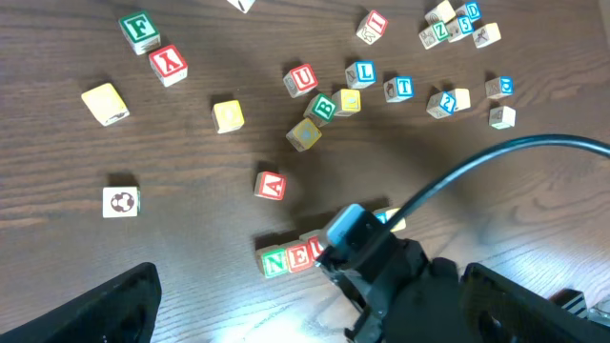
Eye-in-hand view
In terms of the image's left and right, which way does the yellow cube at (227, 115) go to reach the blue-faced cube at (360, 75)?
right

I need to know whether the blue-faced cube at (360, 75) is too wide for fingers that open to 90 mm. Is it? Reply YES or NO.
NO

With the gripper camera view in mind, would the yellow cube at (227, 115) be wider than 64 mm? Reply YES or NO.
NO

